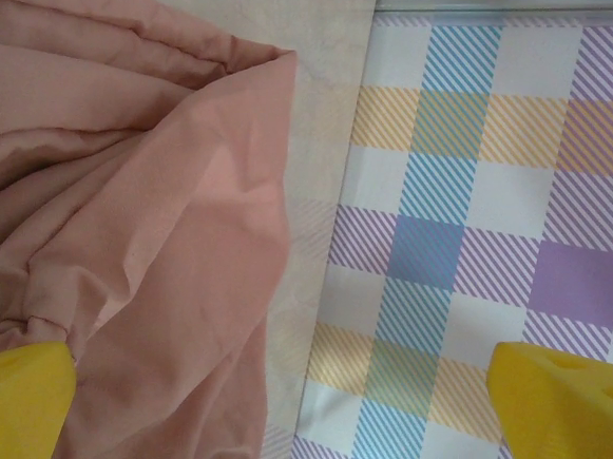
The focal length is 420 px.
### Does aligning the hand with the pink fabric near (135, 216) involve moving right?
no

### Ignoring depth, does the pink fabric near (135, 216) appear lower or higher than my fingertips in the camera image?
higher

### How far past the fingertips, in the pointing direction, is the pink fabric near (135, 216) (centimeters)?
6.4

